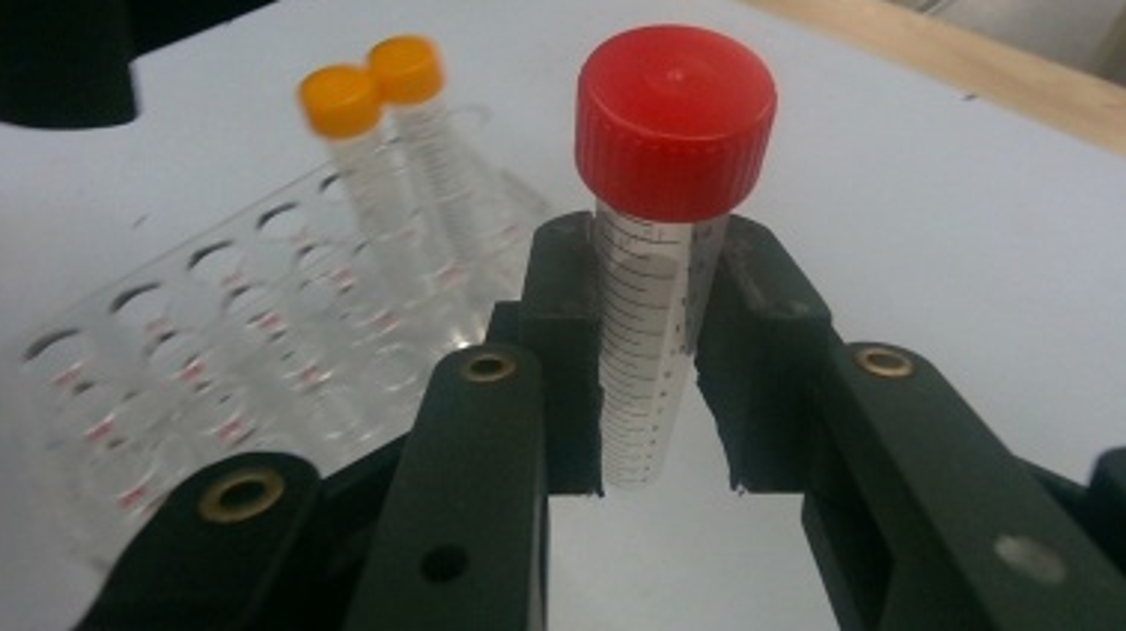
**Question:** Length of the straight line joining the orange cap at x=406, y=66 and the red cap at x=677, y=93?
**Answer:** 5.6in

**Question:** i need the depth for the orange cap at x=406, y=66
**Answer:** 7.2in

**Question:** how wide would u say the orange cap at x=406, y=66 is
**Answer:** 0.7in

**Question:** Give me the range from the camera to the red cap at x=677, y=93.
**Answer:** 2.4in

